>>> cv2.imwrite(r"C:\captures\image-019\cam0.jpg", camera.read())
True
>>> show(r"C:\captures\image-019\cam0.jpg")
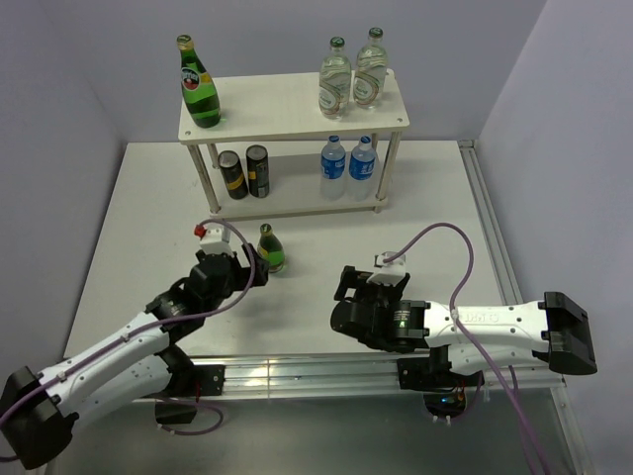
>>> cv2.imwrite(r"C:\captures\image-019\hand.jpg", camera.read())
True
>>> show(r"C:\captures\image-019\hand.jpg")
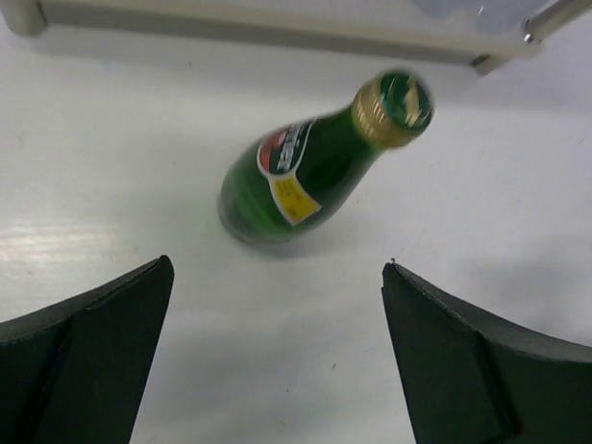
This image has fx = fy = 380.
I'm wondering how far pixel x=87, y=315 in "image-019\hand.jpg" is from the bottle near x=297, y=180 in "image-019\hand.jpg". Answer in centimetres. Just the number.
11.6
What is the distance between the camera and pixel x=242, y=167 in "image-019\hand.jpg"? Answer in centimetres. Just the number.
22.4
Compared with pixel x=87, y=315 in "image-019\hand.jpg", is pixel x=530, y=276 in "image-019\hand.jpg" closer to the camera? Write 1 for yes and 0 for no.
0
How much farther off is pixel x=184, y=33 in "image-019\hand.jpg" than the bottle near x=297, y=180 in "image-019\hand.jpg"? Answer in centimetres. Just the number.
12.1
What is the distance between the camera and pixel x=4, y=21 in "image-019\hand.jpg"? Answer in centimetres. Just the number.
25.4
